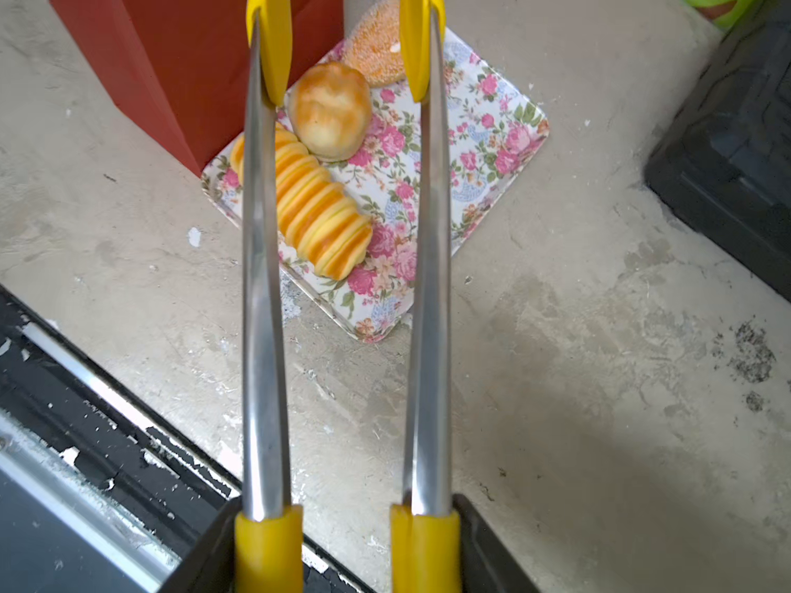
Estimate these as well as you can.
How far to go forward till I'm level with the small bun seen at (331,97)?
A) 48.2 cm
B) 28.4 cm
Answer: B
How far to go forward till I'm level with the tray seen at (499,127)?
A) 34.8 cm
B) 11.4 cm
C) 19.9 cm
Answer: A
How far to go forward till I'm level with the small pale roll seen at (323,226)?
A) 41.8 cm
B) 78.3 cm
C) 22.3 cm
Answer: C
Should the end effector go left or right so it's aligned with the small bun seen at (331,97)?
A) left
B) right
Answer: A
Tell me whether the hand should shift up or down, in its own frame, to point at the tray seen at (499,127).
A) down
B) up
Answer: B
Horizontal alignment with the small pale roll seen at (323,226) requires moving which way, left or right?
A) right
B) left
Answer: B
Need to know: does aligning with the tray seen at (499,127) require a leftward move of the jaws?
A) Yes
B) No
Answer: B
